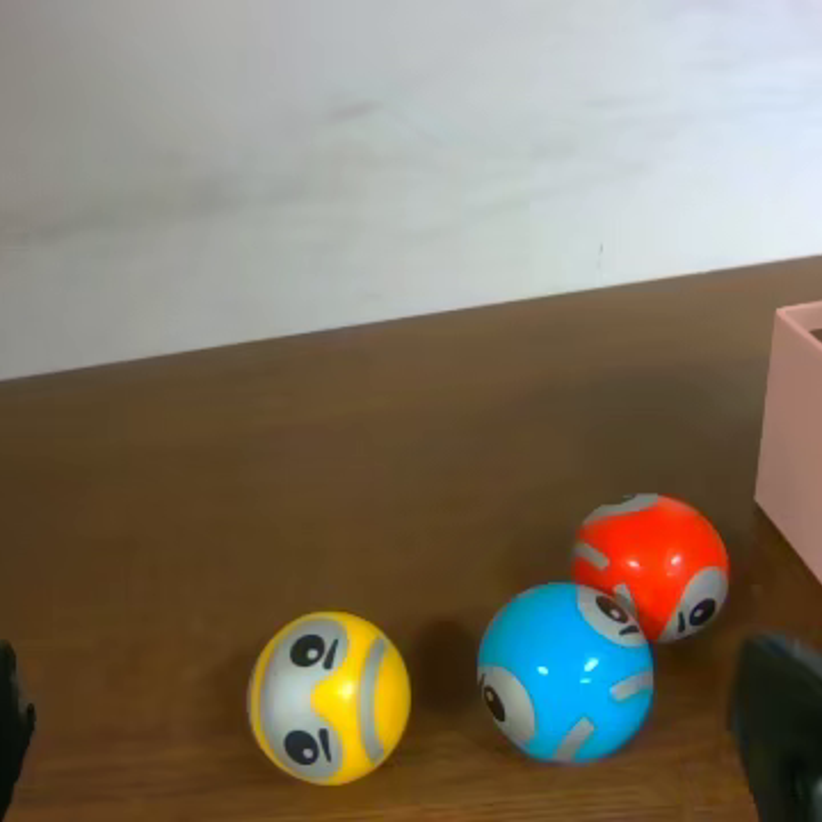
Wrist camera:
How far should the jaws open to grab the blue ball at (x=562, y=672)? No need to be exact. 6 cm
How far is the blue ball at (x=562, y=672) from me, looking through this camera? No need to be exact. 23 cm
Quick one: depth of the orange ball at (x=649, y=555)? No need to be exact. 27 cm
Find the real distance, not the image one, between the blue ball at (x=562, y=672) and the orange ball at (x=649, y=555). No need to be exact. 6 cm
